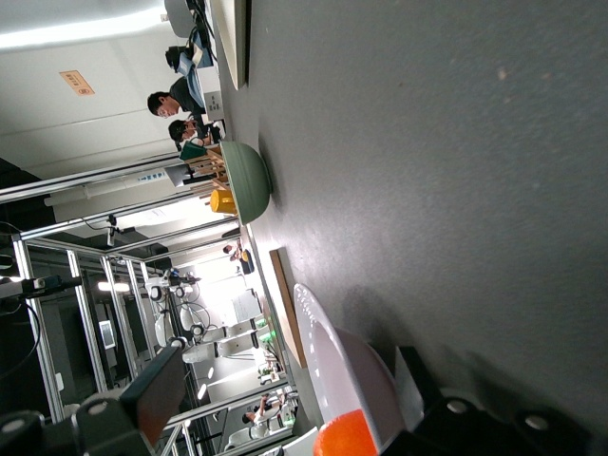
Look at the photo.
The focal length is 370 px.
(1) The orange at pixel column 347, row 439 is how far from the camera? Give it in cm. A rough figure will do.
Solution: 23
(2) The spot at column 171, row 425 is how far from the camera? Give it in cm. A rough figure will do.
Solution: 182
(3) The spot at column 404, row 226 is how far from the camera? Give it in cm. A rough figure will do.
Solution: 16
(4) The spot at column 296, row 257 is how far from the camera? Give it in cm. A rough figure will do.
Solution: 48
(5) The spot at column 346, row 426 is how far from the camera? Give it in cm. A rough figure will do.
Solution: 24
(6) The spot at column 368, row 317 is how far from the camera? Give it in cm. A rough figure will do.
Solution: 25
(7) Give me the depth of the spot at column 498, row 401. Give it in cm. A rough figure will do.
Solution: 13
